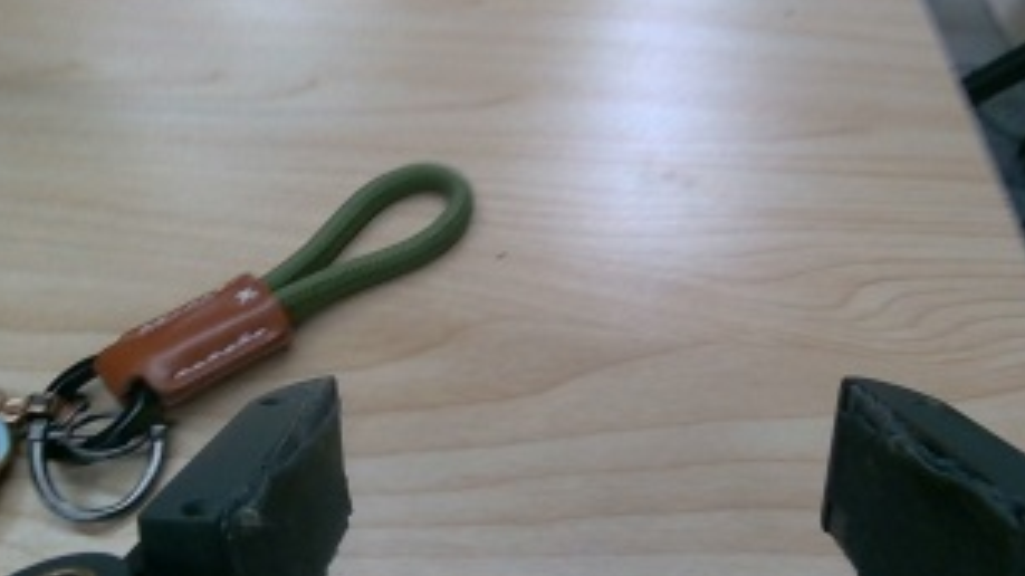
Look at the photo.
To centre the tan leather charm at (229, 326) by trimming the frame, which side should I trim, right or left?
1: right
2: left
1
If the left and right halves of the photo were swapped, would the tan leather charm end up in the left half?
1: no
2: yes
1
